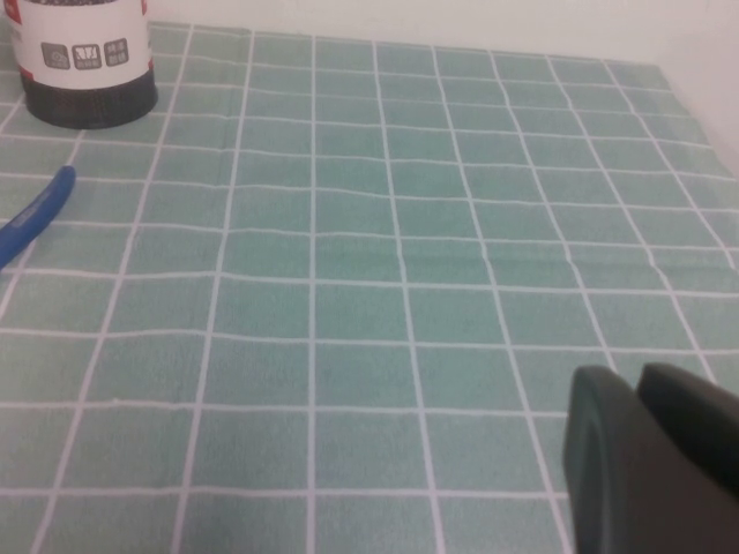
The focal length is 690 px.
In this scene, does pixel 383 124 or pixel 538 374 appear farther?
pixel 383 124

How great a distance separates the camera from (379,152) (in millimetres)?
441

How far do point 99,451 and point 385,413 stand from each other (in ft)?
0.37

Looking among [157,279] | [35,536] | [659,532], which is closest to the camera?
[659,532]

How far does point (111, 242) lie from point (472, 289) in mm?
184

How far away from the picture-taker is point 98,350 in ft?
0.98

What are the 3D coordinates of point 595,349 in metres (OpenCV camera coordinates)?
(0.112, 0.031, 0.332)

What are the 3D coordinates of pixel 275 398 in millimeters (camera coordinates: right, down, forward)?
(-35, 48, 289)

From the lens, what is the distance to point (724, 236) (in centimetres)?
41.7

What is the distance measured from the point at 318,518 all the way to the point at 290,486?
1.7 centimetres

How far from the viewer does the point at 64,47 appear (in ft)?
1.26

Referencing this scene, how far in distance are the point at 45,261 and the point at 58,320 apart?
4.1 centimetres

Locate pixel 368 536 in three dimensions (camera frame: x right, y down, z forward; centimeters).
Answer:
(0.3, 9.0, 24.9)

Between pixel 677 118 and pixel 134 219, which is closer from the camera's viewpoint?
pixel 134 219

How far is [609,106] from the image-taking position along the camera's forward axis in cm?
52.6

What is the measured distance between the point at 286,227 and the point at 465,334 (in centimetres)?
11.4

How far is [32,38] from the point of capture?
15.08 inches

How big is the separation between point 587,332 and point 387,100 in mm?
236

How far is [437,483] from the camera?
10.57 inches

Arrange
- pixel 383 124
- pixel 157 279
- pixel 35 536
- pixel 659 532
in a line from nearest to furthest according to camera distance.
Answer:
pixel 659 532 < pixel 35 536 < pixel 157 279 < pixel 383 124

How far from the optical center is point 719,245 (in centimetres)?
40.9

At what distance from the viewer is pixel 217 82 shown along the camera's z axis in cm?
48.7
